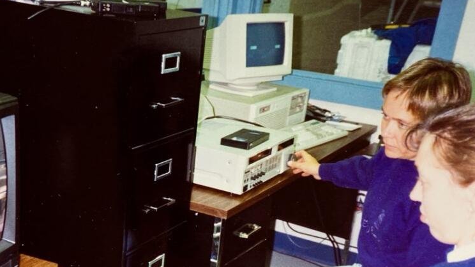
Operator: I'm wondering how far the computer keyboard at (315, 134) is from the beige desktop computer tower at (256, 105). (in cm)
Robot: Approximately 29 cm
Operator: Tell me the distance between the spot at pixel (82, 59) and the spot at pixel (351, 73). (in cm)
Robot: Approximately 194 cm
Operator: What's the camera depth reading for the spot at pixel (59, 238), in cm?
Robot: Approximately 252 cm
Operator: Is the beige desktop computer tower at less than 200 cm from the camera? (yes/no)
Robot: No
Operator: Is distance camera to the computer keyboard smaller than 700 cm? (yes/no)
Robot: Yes
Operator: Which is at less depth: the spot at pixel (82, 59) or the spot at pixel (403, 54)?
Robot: The spot at pixel (82, 59)
